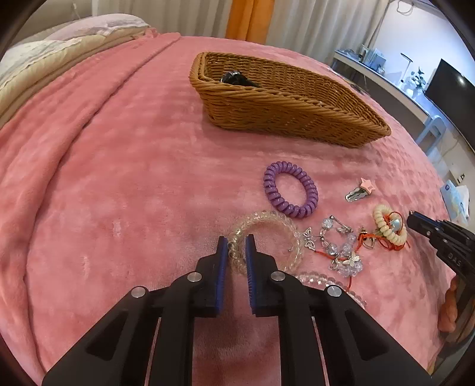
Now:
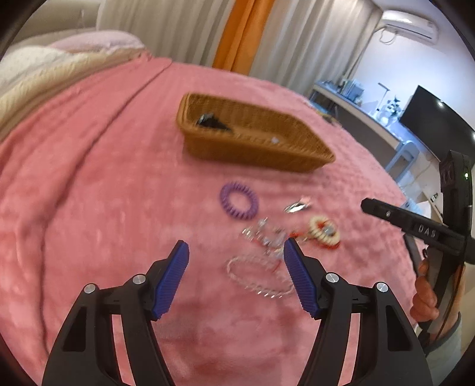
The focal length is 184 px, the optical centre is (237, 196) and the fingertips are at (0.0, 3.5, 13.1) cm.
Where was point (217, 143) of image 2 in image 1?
[251, 105]
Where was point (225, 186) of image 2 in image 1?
[270, 167]
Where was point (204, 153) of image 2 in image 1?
[232, 123]
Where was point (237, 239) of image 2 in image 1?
[296, 246]
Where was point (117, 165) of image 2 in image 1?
[111, 150]
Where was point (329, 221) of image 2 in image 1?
[395, 213]
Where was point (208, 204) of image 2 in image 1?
[248, 198]
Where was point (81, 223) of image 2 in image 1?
[64, 242]
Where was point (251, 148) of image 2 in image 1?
[297, 112]
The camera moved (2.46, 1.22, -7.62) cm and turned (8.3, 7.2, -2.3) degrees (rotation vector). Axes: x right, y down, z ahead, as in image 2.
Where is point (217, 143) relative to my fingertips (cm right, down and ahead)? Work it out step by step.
In image 1: (251, 105)
Lens distortion: too large to triangulate
Depth ≈ 24.6 cm
Right of the camera ≈ -2.7 cm
Down from the camera ≈ -7.4 cm
From the fingertips = (right, down, depth) − fingertips = (-2.7, -7.4, 24.6) − (0.0, 3.5, 13.1) = (-2.7, -10.9, 11.5) cm
Between the fingers? no
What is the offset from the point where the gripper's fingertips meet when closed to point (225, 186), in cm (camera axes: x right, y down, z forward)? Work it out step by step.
In image 1: (270, 167)
Lens distortion: small
Corrected for the turn = (270, 167) rotated by (-8.3, -7.2, 2.3) degrees = (247, 195)
Shift in x = 247 − 225 = 22 px
Pixels from centre = 247 − 237 = 10 px
Depth = (focal length × move right − pixels from centre × move ahead) / shift = (184 × 2.46 − 10 × (-7.62)) / 22 = (452.64 − (-76.2)) / 22 = 528.84 / 22 = 24.0 cm
Right of the camera = (x − centre x) × depth / focal length = (225 − 237) × 24.0 / 184 = -1.6 cm
Down from the camera = (y − centre y) × depth / focal length = (186 − 196) × 24.0 / 184 = -1.3 cm
From the fingertips = (right, down, depth) − fingertips = (-1.6, -1.3, 24.0) − (0.0, 3.5, 13.1) = (-1.6, -4.8, 10.9) cm
Between the fingers? no
